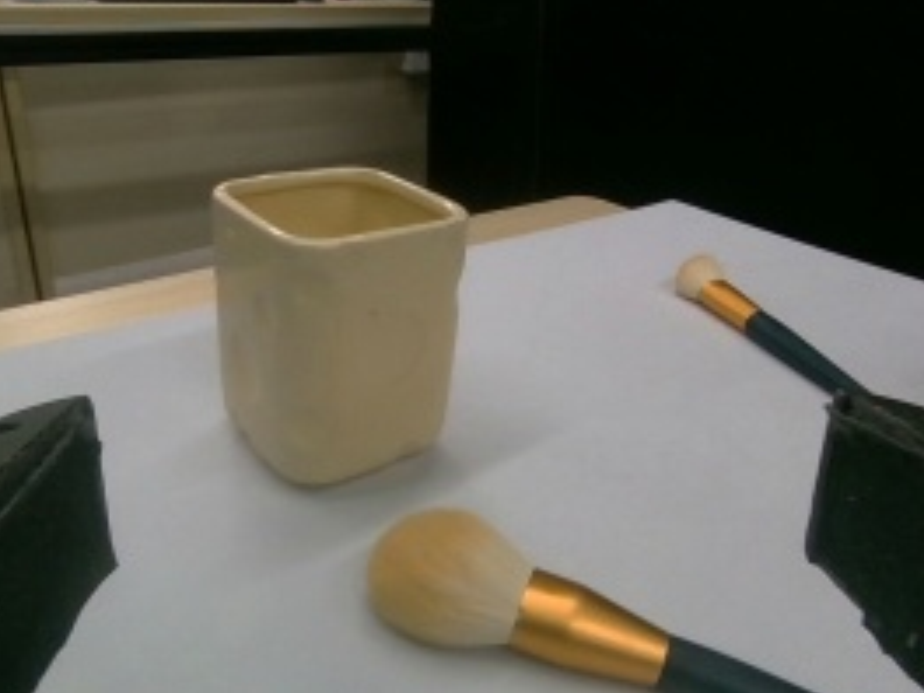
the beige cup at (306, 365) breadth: 10cm
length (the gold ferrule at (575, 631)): 5cm
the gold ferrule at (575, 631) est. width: 2cm
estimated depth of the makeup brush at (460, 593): 23cm
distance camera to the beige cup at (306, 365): 28cm
